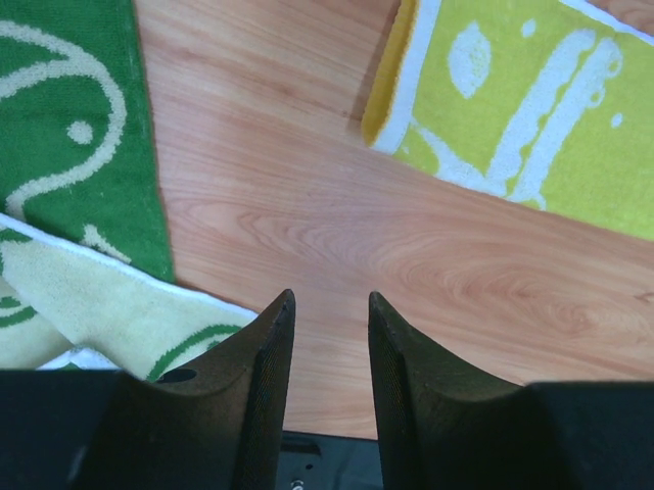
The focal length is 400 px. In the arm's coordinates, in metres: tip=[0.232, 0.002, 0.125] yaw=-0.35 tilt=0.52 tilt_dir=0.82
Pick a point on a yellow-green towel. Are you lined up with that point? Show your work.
Yellow-green towel: pixel (518, 101)
Going straight down, the gripper lands at: (291, 211)
Error right in the image ≈ 0.149 m
Error up in the image ≈ 0.067 m
Image right, in the arm's axes = (cos(yaw), sin(yaw)) = (cos(-0.35), sin(-0.35)) = (0.939, -0.343)
Image up, in the arm's axes = (-sin(yaw), cos(yaw)) = (0.343, 0.939)
Move = error right * image right + error up * image up = 0.149 * (0.939, -0.343) + 0.067 * (0.343, 0.939) = (0.163, 0.012) m
Goal = tip + move = (0.232, 0.002) + (0.163, 0.012) = (0.395, 0.014) m
Distance to move = sqrt(0.163^2 + 0.012^2) = 0.163 m
Lined up (within 0.02 m)? 0.163 >= 0.02, so no
